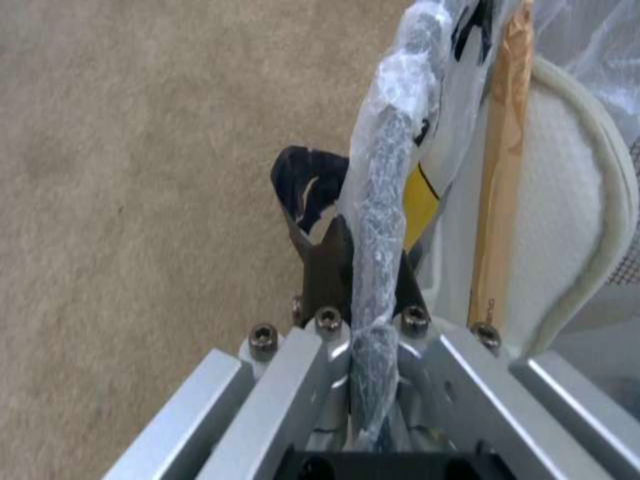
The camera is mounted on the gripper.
Depth of pixel x=152, y=119 from the viewer?
1) 43.9 cm 2) 87.2 cm
1

Give the range difference of pixel x=27, y=27 relative to pixel x=232, y=309.
1) 9.5 cm 2) 6.5 cm
1

how far apart pixel x=179, y=155 and pixel x=20, y=132
1) 33.4 cm 2) 51.0 cm 3) 21.8 cm 4) 77.9 cm
3

Camera distance of pixel x=20, y=132?
1) 79.2 cm 2) 43.0 cm 3) 23.4 cm 4) 145.7 cm
2

What's the range from the camera to pixel x=241, y=241?
1) 39.9 cm 2) 5.5 cm 3) 20.6 cm 4) 10.6 cm
1

How far away does pixel x=179, y=155 sit from the point where this was shot?
1) 42.6 cm 2) 6.2 cm 3) 22.4 cm 4) 11.8 cm
1

